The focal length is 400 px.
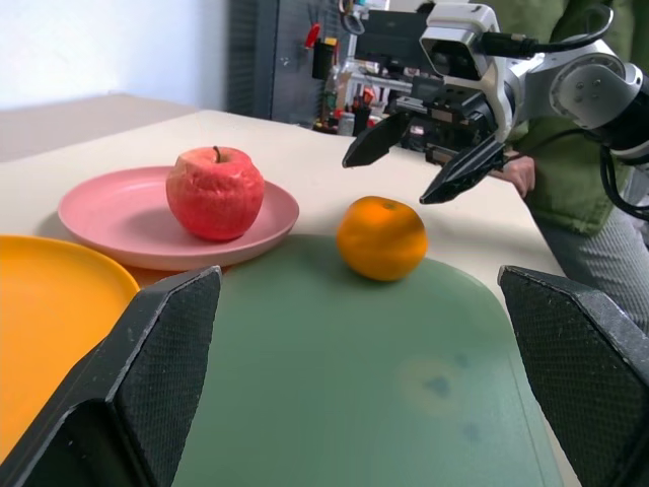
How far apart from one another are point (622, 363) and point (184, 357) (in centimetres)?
7.4

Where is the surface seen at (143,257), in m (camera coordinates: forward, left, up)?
(0.270, 0.123, -0.008)

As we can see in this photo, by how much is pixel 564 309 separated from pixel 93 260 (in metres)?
0.273

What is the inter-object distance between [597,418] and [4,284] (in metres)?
0.307

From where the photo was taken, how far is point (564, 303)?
7.5 centimetres

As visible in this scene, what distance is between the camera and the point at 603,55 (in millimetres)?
301

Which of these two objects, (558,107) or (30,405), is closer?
(30,405)

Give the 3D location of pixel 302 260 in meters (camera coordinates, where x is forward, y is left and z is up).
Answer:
(0.328, 0.018, -0.012)

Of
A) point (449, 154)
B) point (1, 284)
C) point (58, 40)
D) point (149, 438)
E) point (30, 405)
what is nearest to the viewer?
point (149, 438)

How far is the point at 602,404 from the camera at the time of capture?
0.065m

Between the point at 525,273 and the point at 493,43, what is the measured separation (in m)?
0.234

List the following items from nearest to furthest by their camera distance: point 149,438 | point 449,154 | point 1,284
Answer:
1. point 149,438
2. point 1,284
3. point 449,154

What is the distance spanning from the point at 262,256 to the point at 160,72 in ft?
2.735

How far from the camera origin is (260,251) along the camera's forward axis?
0.312m

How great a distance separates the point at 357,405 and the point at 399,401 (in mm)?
23

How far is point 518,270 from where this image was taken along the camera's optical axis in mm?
92

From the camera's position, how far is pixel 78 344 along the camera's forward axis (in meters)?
0.213

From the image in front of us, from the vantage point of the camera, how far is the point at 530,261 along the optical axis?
0.391 metres

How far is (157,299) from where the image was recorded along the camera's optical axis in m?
0.073

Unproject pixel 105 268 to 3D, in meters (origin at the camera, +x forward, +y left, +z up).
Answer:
(0.257, 0.141, -0.015)

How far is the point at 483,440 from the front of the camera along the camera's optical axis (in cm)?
19.7

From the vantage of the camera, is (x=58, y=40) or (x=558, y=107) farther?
(x=58, y=40)

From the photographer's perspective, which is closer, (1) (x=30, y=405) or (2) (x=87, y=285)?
(1) (x=30, y=405)
